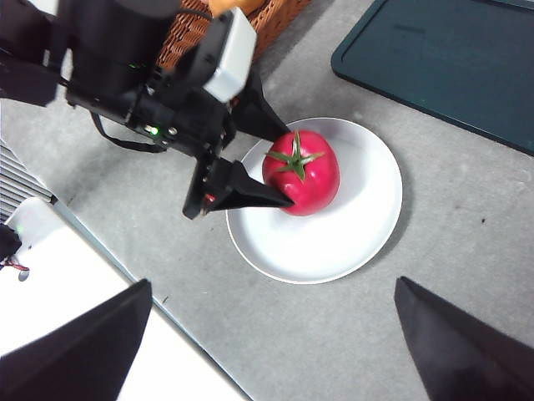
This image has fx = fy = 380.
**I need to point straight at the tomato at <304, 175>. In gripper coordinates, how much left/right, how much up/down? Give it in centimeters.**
Right by 2.7 centimeters and down by 2.9 centimeters.

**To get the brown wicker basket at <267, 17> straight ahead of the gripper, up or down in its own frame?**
Up.

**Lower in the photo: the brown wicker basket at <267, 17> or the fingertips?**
The fingertips.

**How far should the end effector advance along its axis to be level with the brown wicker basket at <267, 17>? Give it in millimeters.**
382 millimeters.

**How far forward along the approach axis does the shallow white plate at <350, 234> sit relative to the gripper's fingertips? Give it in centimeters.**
22.8 centimeters.

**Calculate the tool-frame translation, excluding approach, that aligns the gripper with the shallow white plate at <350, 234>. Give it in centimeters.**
Right by 7.6 centimeters and down by 9.4 centimeters.

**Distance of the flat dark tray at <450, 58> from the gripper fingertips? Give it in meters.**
0.386 meters.

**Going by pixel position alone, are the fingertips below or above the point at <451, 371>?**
Above.

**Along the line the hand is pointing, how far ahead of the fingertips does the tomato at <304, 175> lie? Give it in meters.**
0.215 meters.

